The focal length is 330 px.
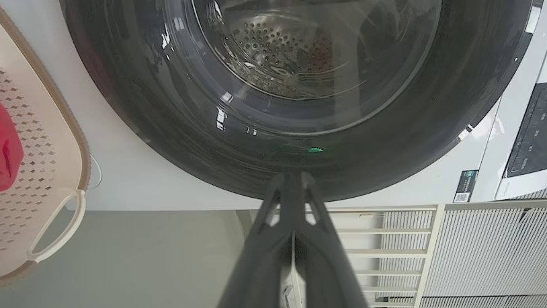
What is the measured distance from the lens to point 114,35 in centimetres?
37.7

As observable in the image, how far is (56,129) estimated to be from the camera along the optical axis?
457 mm

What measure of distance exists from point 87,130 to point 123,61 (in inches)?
5.30

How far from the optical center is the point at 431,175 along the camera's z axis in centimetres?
49.5

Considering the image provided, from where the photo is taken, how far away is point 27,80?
42.6 cm

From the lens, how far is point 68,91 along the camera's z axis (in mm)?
438

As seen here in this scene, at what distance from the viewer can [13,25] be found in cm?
39.1

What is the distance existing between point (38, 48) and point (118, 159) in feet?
0.568

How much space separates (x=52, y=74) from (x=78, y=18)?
0.361 feet

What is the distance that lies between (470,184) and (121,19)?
0.541m

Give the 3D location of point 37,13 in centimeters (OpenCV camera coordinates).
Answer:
(-27.7, -16.5, 38.9)

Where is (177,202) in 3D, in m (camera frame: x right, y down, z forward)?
(-0.151, 0.079, 0.527)

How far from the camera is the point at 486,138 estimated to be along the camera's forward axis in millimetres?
462

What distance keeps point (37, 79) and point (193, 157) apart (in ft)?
0.723

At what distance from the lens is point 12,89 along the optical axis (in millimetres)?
428

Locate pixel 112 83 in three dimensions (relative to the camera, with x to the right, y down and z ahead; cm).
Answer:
(-19.0, -8.4, 39.5)

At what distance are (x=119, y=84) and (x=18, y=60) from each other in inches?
5.50

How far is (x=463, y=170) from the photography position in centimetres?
49.0
